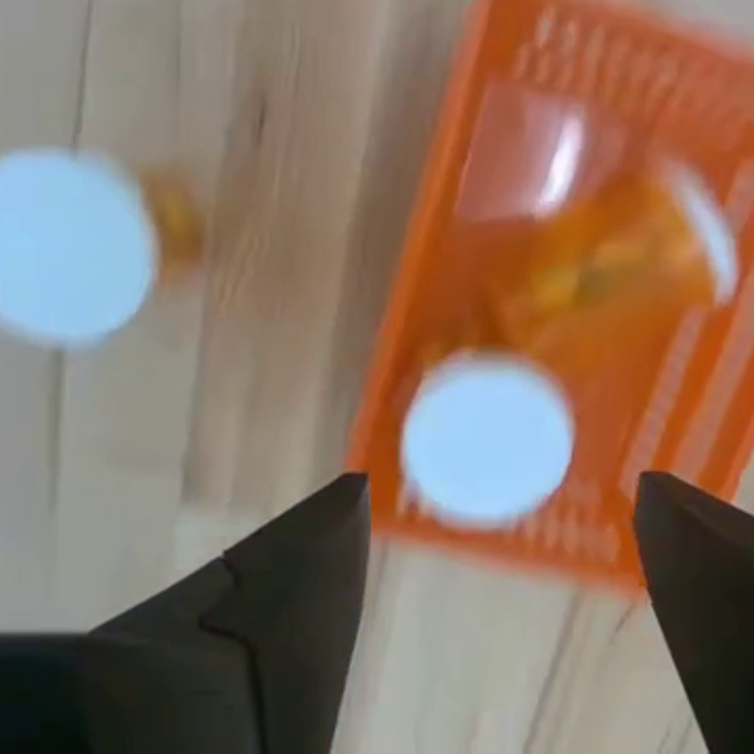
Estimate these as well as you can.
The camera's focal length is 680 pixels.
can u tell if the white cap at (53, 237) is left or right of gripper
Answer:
My answer: left.
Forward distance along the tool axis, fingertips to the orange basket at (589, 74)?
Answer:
About 11.5 cm.
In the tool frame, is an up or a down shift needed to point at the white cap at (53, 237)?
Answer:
Move the gripper up.
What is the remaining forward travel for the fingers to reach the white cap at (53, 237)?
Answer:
Around 6.3 cm forward.
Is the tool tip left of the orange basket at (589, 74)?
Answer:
Yep.
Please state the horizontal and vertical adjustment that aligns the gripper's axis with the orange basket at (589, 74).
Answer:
Shift 3.3 cm right and 6.9 cm up.
